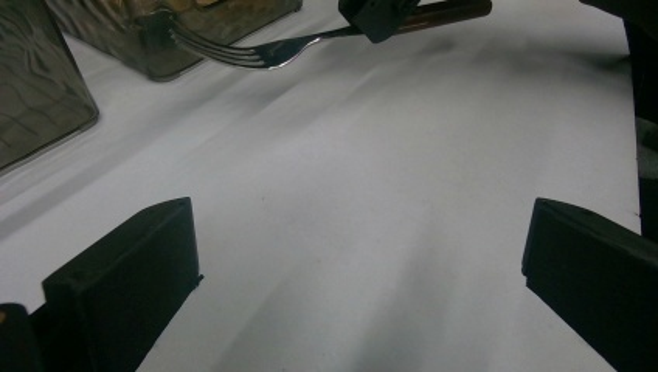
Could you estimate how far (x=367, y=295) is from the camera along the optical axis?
128mm

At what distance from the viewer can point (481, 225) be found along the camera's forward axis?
157 millimetres

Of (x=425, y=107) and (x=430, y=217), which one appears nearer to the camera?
(x=430, y=217)

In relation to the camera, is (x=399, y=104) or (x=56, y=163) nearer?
(x=56, y=163)

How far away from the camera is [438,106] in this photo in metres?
0.21

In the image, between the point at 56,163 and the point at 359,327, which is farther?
the point at 56,163

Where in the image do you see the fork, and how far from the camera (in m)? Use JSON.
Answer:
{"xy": [264, 51], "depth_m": 0.170}

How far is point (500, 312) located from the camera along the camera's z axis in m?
0.13

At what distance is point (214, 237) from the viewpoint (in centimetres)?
13.7

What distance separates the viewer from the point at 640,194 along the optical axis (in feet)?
0.61

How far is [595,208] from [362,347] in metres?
0.15

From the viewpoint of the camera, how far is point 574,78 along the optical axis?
0.854ft

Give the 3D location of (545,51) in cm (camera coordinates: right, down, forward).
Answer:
(18.5, -11.3, 28.3)

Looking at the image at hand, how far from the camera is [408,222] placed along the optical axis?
0.15 meters

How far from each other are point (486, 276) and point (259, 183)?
0.351 ft

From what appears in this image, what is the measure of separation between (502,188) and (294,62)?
15.0 centimetres

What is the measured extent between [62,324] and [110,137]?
13.8 centimetres

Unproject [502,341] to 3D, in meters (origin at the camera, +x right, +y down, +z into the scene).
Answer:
(0.065, 0.058, 0.123)
